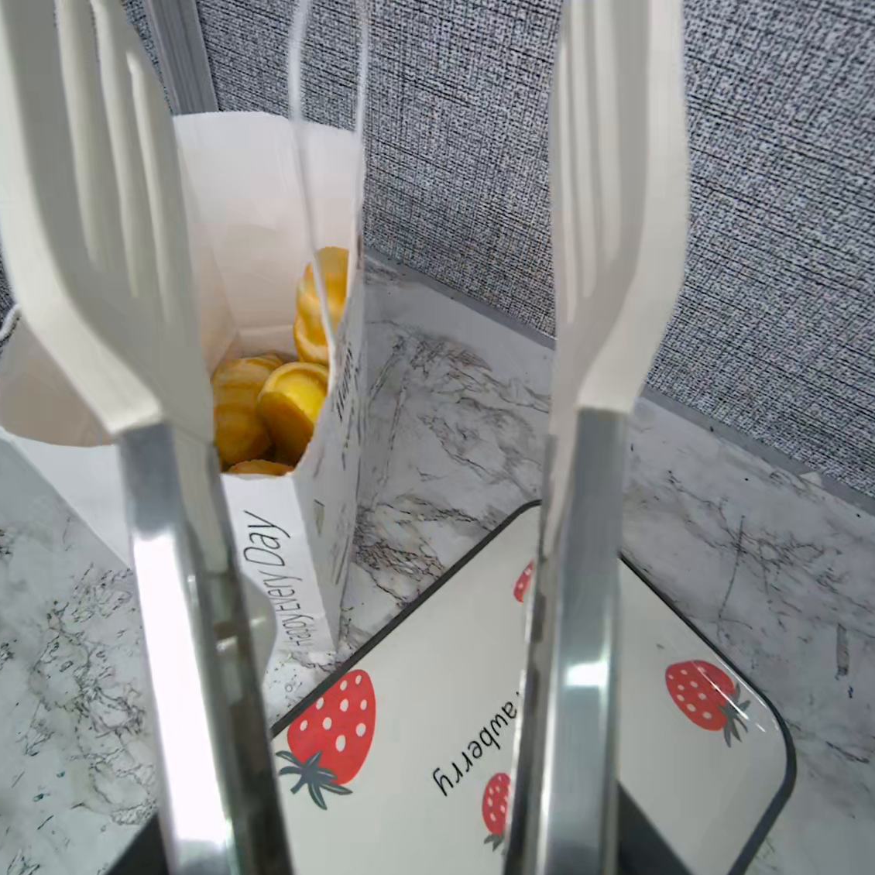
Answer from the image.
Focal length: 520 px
Which direction along each gripper axis, and how far, to get the fingertips on the white strawberry-printed tray at (727, 804)? In millimetres, please. Return JSON. Positive means right and up and forward.
Answer:
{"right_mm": 238, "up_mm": -297, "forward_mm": 162}
